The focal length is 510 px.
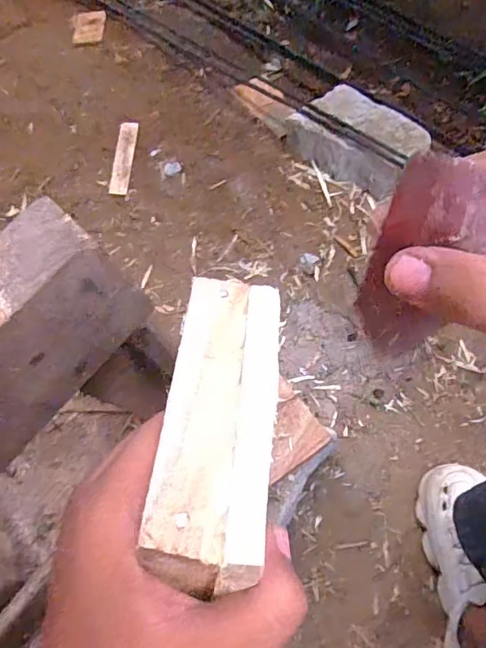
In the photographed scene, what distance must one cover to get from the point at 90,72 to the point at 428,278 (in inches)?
38.91

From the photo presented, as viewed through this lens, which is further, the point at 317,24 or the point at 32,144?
the point at 317,24

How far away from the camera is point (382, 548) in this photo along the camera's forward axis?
2.094 feet

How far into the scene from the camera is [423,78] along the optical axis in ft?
3.104

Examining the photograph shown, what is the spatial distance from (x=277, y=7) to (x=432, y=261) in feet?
3.516

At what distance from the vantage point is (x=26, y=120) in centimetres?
92.0

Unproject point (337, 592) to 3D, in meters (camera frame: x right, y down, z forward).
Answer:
(0.116, 0.328, 0.621)

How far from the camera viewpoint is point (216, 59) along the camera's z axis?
967 mm

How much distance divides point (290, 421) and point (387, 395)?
0.177 meters

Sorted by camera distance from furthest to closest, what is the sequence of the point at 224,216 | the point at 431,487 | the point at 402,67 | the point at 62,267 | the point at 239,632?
the point at 402,67 > the point at 224,216 > the point at 431,487 > the point at 62,267 > the point at 239,632

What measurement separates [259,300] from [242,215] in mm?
681

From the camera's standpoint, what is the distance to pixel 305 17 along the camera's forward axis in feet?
3.383

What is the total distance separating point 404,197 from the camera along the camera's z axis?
0.170 m

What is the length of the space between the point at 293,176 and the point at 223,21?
0.380m

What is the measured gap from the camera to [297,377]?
0.741 m

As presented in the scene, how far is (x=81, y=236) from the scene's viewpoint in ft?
0.814

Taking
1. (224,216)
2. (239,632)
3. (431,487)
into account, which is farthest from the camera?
(224,216)

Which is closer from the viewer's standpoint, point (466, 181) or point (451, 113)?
point (466, 181)

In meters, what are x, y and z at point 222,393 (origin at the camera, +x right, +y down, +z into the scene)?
(-0.008, 0.026, 0.188)

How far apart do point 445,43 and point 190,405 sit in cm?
97.3

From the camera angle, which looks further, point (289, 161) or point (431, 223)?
point (289, 161)

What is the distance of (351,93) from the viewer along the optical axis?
86.5 centimetres

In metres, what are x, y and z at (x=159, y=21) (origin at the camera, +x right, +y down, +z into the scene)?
(-0.164, -0.592, 0.997)
